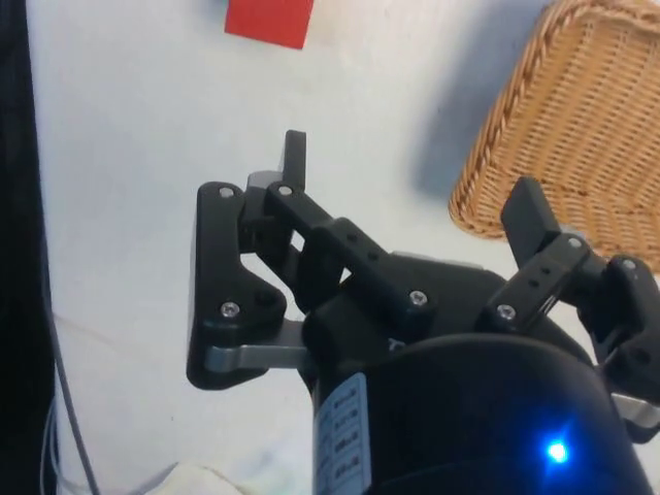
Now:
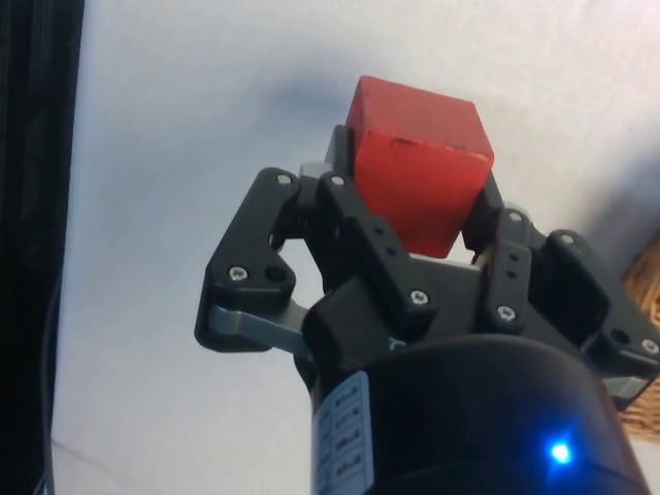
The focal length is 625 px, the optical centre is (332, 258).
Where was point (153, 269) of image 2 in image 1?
[111, 147]
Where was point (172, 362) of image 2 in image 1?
[142, 231]
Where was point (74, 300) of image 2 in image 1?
[52, 182]
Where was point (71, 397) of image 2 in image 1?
[63, 272]
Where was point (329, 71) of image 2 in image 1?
out of view
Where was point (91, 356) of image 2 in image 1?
[73, 232]
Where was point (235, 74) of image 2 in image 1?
out of view
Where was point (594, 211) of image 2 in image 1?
[461, 56]
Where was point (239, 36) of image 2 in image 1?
out of view
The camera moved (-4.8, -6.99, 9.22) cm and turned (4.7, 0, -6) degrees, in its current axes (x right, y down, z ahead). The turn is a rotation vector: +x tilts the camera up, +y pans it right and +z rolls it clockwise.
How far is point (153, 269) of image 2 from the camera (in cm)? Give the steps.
In image 1: (111, 147)
Lens distortion: small
With the camera's turn undone = (111, 147) rotated by (-4.7, 0, 6) degrees = (124, 177)
Disparity in y = 177 - 269 = -92 px
Pixels from centre = 177 - 258 = -81 px
Depth = (focal length * move down - pixels from centre * move ahead) / disparity = (625 * (-6.99) - (-81) * 9.22) / (-92) = (-4368.75 - (-746.82)) / (-92) = -3621.93 / (-92) = 39.4 cm
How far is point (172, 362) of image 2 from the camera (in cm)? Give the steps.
In image 1: (142, 231)
Lens distortion: small
With the camera's turn undone = (142, 231) rotated by (-4.7, 0, 6) degrees = (143, 263)
Disparity in y = 263 - 362 = -99 px
Pixels from centre = 263 - 258 = 5 px
Depth = (focal length * move down - pixels from centre * move ahead) / disparity = (625 * (-6.99) - 5 * 9.22) / (-99) = (-4368.75 - 46.1) / (-99) = -4414.85 / (-99) = 44.6 cm
